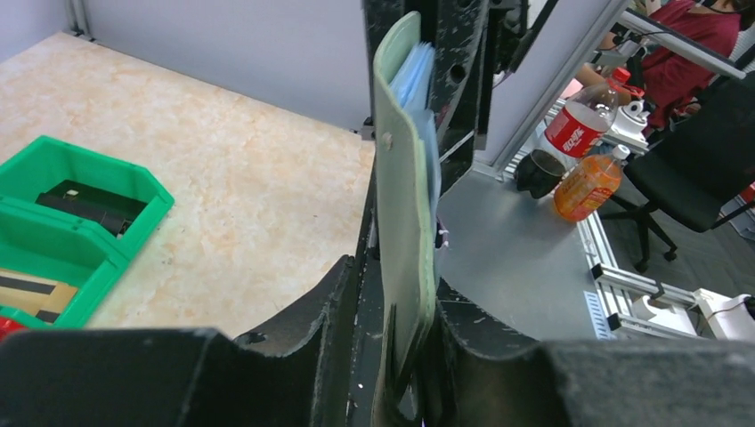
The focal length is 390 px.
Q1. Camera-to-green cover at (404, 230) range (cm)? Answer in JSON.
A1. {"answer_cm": 11}

